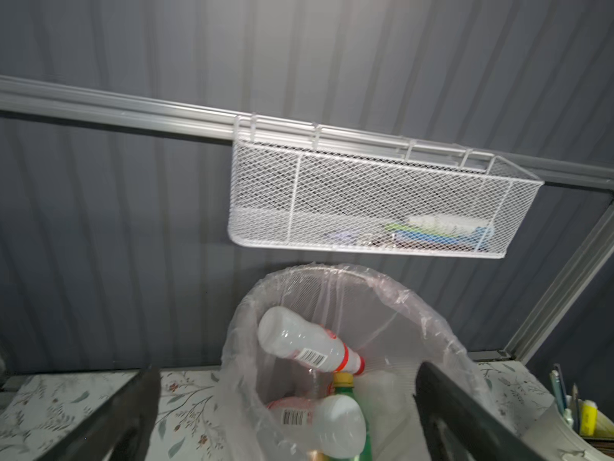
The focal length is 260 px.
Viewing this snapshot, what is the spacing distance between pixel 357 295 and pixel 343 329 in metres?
0.06

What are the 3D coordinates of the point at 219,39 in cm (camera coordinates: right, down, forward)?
(-10.5, -21.3, 30.2)

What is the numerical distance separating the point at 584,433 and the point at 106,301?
0.86m

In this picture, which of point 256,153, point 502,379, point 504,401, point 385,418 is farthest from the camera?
point 502,379

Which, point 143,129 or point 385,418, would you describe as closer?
point 143,129

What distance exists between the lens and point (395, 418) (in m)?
0.38

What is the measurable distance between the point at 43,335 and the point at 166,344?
0.21 m

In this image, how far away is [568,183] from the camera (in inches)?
20.18

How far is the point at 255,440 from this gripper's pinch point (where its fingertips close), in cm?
14.7

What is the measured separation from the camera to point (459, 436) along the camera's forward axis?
0.248 feet

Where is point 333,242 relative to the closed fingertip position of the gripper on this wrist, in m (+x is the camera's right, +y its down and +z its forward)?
(0.040, -0.037, 0.226)

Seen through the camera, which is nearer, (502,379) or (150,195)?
(150,195)

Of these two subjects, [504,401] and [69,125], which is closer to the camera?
[69,125]

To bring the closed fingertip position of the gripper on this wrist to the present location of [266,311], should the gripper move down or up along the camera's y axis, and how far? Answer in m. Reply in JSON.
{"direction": "down", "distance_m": 0.052}

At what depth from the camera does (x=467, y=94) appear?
40.4cm

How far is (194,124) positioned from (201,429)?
46.2 centimetres

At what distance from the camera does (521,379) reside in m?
0.67

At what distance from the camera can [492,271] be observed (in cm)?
60.8

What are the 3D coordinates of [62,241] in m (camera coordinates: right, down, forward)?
(-0.372, 0.015, 0.363)

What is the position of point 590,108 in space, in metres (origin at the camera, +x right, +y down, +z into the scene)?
(0.466, -0.189, 0.466)

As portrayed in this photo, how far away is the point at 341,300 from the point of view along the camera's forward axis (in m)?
0.42

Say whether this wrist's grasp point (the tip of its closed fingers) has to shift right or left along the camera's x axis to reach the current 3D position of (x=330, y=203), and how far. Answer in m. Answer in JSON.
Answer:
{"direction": "right", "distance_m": 0.034}

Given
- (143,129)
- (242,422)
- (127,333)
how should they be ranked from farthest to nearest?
(127,333), (143,129), (242,422)

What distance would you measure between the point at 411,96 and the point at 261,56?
219mm

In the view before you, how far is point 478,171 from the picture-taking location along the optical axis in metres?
0.44

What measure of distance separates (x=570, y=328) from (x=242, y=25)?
2.967 ft

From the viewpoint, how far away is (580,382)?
0.65m
